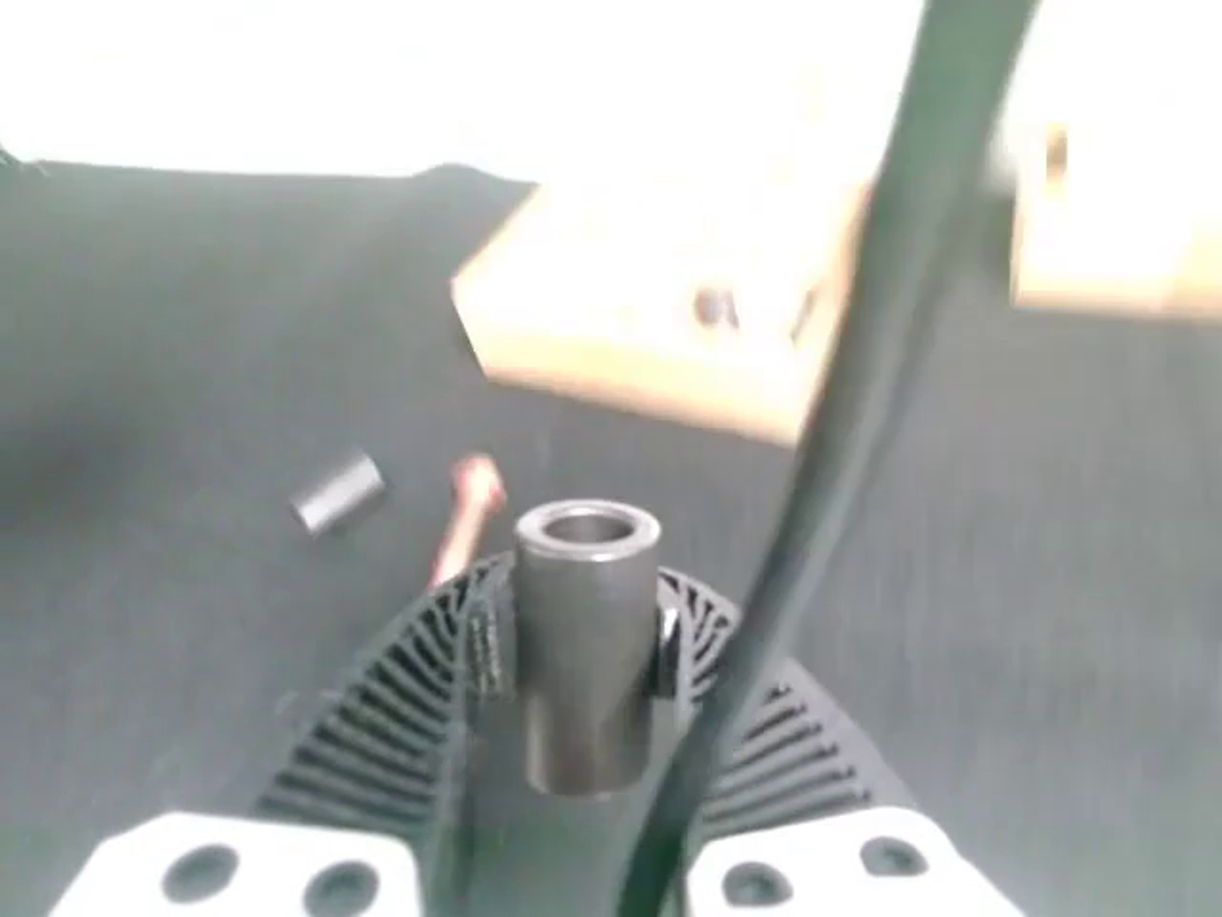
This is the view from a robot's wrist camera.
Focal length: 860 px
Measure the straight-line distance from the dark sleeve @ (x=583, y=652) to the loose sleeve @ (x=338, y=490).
Around 10.8 inches, point to point.
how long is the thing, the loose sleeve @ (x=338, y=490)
I'd guess 1.5 inches.
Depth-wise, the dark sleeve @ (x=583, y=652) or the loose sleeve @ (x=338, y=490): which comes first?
That's the dark sleeve.
